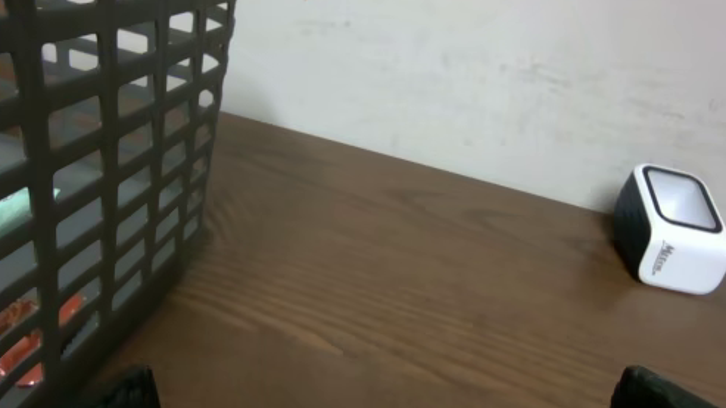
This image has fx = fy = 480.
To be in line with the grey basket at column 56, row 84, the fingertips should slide 10.5 centimeters left.
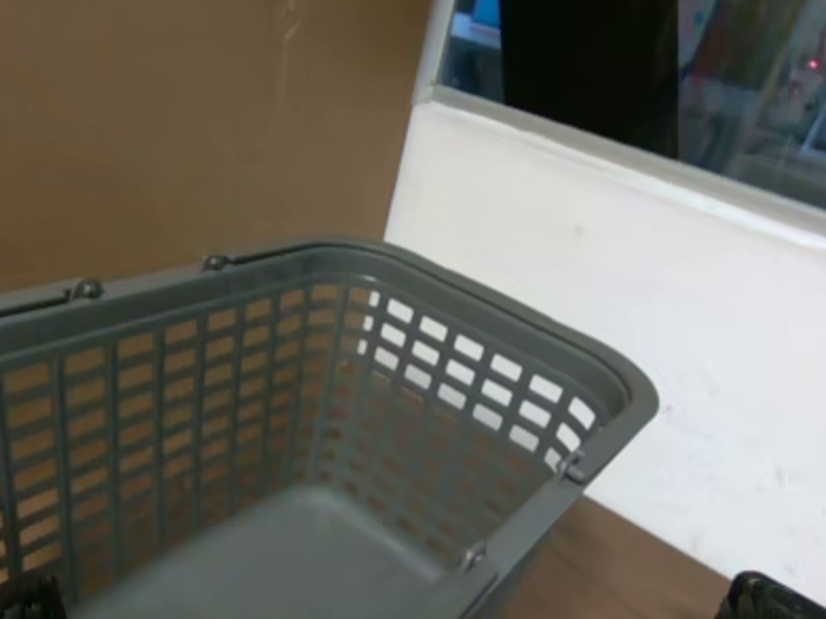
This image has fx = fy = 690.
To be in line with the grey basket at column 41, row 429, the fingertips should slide 20.4 centimeters left.
